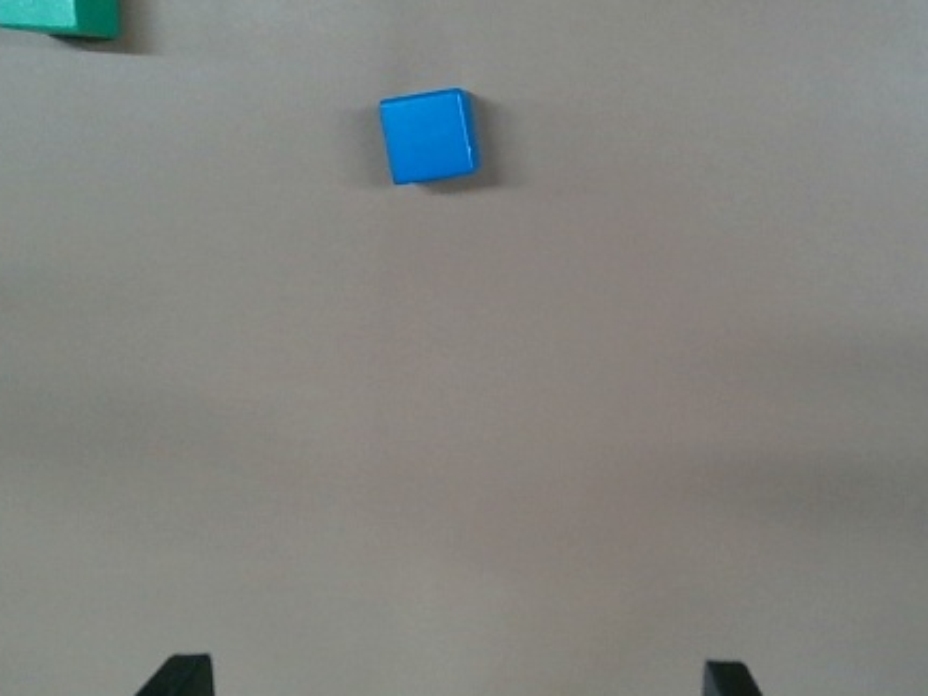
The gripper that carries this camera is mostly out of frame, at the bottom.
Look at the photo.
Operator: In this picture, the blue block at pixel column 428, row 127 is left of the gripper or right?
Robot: Left
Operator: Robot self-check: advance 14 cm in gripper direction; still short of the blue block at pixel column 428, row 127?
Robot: Yes
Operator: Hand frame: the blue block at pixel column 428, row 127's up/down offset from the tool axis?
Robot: 16.7 cm up
